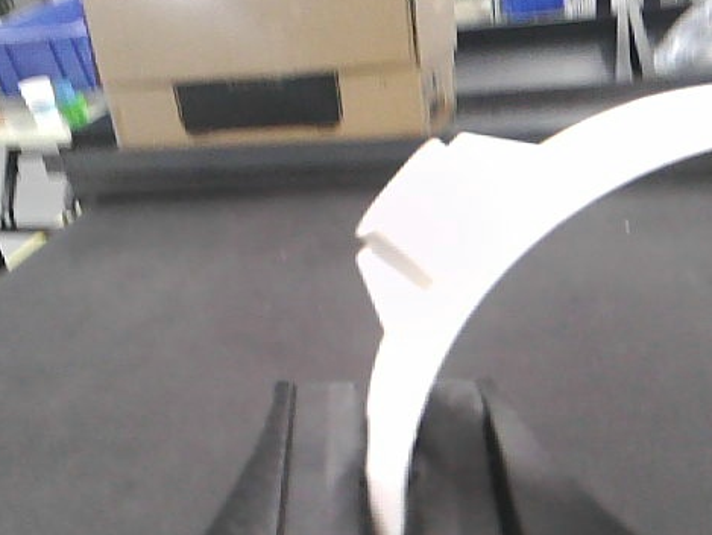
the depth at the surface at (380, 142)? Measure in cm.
Its depth is about 95.4 centimeters.
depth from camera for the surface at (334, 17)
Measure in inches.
About 36.4 inches.
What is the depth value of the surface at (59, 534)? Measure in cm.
It's 57.9 centimeters away.
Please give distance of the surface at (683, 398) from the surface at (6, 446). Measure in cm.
About 56.6 centimeters, straight-line.
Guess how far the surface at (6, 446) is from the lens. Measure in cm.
Roughly 68.0 centimeters.
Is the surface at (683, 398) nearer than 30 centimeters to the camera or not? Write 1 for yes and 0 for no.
0
